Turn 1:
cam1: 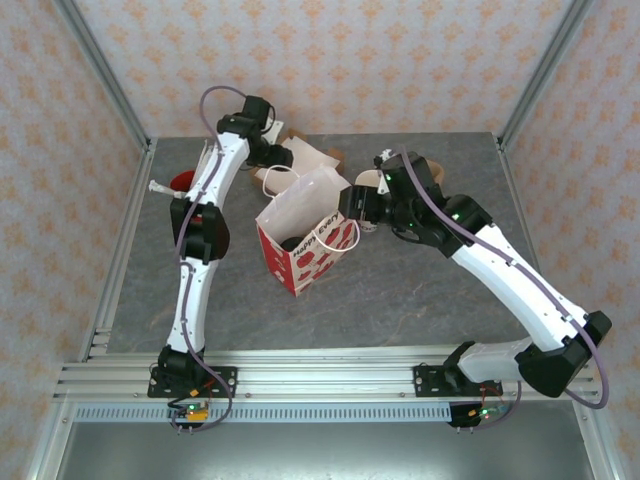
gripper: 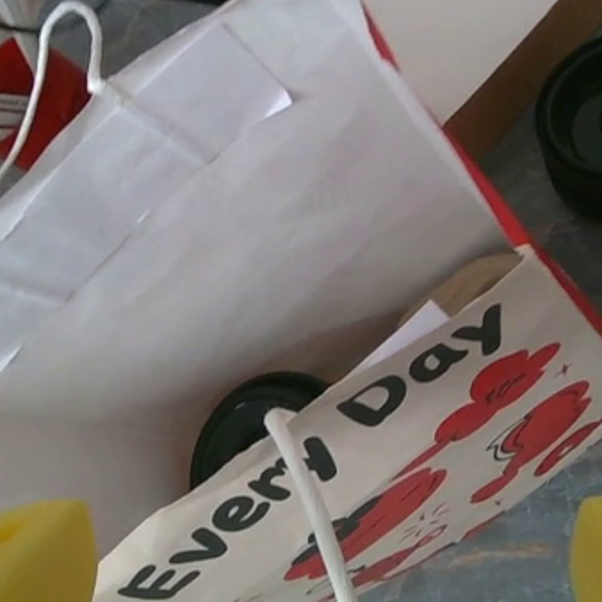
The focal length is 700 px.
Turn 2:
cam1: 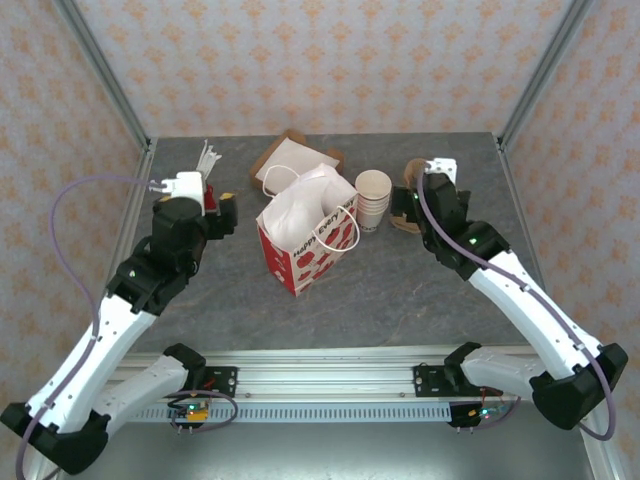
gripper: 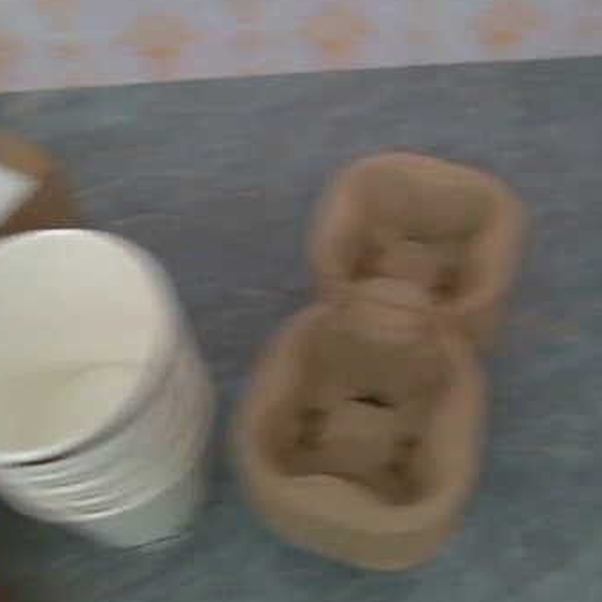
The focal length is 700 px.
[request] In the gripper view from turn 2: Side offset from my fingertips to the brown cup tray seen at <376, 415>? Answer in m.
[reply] right by 0.023 metres
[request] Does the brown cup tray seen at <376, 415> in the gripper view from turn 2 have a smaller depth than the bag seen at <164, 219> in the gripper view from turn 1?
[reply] no
